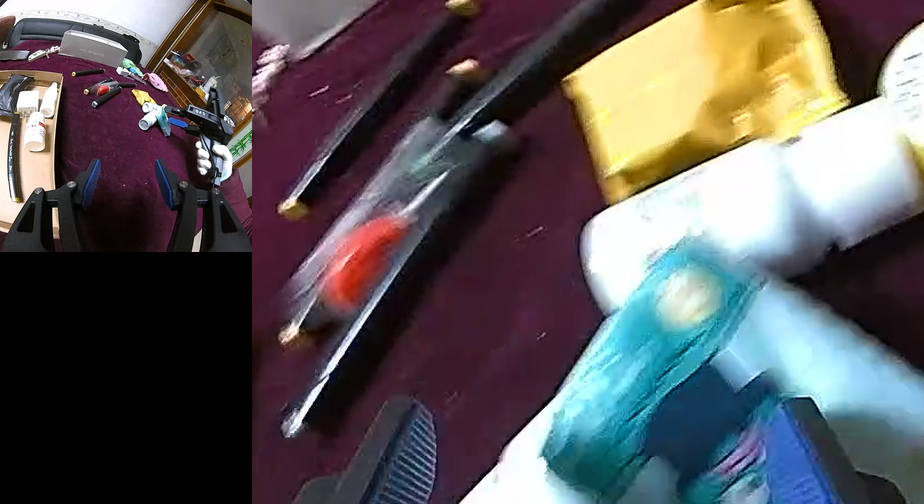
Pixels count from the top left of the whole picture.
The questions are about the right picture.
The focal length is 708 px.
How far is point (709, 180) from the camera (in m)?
0.161
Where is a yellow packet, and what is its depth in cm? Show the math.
Pixel: (710, 81)
Endpoints: (584, 139), (824, 27)
Size in pixels = √((824 - 584)² + (139 - 27)²) = 265 px
Physical size ≈ 7.5 cm
Depth = focal length · physical size / size in pixels = 708 · 7.5 / 265 = 20.0 cm
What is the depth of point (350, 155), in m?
0.351
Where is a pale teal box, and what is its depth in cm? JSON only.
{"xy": [882, 402], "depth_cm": 11.6}
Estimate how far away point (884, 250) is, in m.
0.159
